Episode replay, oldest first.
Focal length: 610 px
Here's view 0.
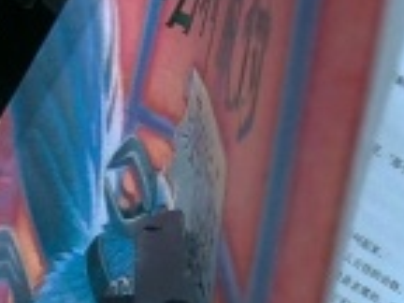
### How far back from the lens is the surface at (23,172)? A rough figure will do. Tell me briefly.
I'd estimate 163 mm.

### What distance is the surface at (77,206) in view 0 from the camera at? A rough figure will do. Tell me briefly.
Approximately 154 mm.

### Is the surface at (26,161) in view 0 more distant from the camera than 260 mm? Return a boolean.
false

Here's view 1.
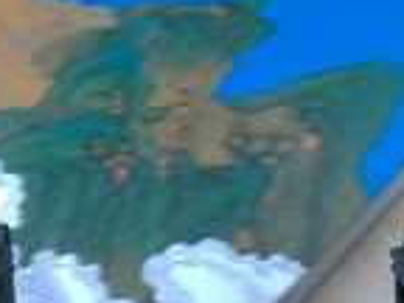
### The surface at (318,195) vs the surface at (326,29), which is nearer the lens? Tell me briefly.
Should be the surface at (318,195).

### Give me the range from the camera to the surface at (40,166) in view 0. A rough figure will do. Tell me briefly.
160 mm or so.

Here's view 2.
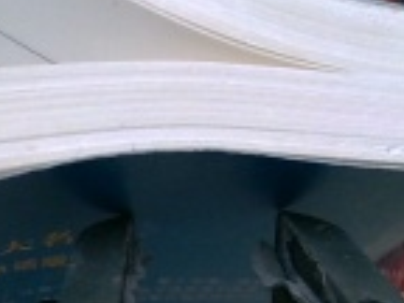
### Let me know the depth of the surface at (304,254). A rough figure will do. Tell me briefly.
Its depth is about 92 mm.

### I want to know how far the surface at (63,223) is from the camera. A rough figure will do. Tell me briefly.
The camera is 97 mm from the surface at (63,223).

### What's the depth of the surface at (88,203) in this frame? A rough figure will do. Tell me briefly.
I'd estimate 94 mm.

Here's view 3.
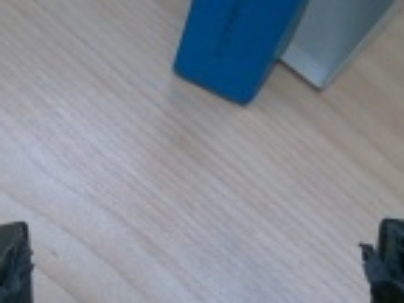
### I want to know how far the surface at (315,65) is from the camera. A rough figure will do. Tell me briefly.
223 mm from the camera.

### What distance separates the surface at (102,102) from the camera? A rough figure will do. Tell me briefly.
I'd estimate 194 mm.

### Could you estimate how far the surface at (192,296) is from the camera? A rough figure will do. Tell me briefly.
Depth: 167 mm.

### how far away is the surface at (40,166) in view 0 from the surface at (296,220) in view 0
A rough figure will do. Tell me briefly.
It's about 117 mm.

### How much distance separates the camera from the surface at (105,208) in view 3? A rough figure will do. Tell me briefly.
Estimated at 174 mm.

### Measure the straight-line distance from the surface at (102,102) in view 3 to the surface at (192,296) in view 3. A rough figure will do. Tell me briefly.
That's roughly 68 mm.

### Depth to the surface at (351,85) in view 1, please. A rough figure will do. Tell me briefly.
Close to 133 mm.

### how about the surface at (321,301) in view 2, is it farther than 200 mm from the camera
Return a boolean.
false

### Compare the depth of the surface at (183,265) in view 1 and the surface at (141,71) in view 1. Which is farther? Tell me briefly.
Farther: the surface at (141,71) in view 1

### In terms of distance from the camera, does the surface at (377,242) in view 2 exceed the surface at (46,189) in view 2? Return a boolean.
true

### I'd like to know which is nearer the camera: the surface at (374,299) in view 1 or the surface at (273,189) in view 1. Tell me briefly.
The surface at (273,189) in view 1 is the nearer one.

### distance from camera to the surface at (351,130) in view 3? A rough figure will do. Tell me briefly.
Depth: 214 mm.

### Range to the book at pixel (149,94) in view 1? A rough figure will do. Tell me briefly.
Its depth is about 134 mm.

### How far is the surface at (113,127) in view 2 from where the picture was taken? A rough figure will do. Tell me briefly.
It's roughly 89 mm from the lens.

